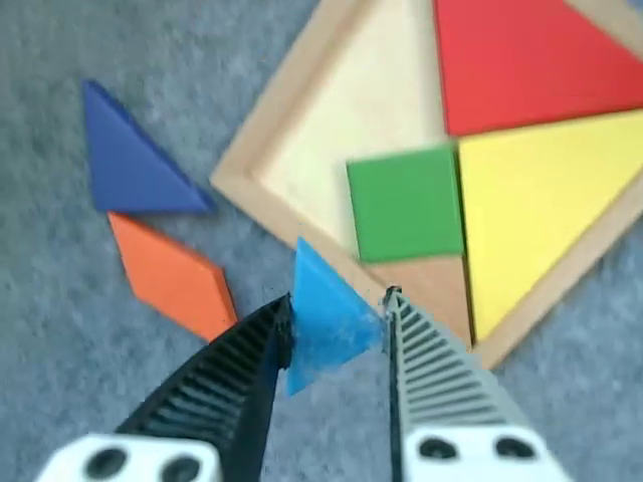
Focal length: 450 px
### Before the grasp: does the green square fit within a 0.02 m grip aperture? True or false?
False

### Depth reading at the big yellow triangle at pixel (549, 195)? A rough figure will do.
Roughly 0.14 m

### The dark blue triangle at pixel (126, 162) vs the big red triangle at pixel (523, 60), which is nearer the lens?
The big red triangle

